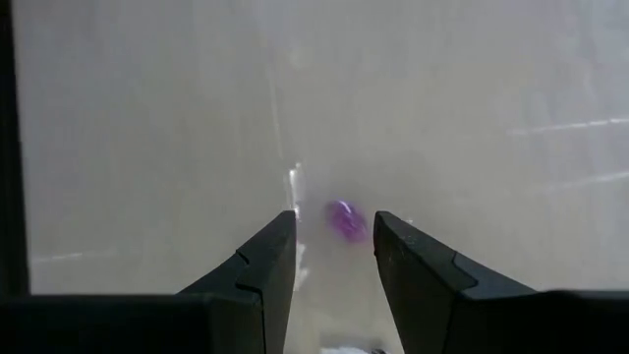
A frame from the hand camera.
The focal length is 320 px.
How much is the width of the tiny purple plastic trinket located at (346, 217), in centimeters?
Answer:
1.5 cm.
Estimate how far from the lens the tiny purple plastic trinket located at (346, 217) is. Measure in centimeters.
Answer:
15.9 cm.
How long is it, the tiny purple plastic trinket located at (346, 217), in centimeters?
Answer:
2.5 cm.
